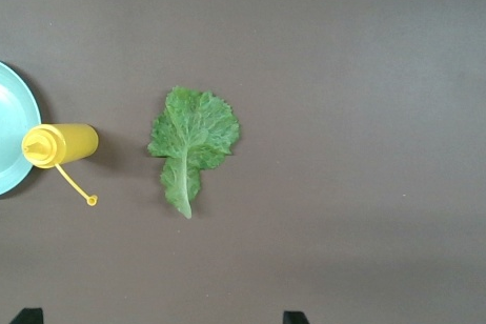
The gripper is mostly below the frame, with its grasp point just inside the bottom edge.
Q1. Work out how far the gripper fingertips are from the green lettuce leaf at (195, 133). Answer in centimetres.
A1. 40.0 centimetres

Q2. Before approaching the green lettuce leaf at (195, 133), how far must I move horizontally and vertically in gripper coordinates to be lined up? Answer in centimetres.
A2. 1.6 centimetres to the right / 6.7 centimetres up

